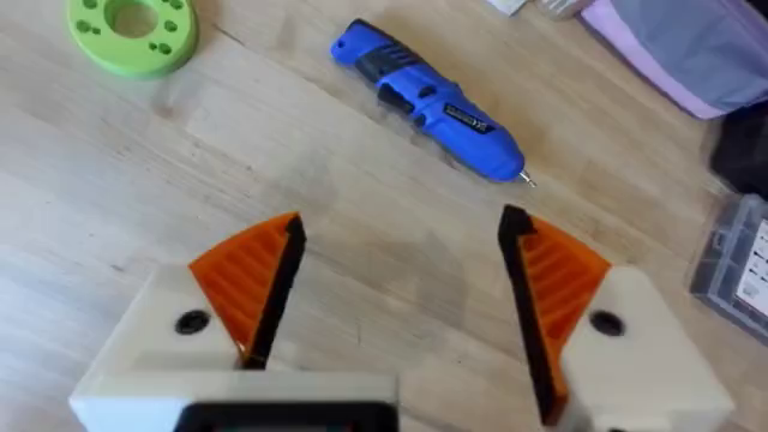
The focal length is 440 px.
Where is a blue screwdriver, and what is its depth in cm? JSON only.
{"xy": [427, 101], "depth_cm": 39.4}
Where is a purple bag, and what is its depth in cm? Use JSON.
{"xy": [690, 48], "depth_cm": 46.0}
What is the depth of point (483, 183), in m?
0.445
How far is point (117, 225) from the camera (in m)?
0.352
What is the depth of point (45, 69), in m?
0.349
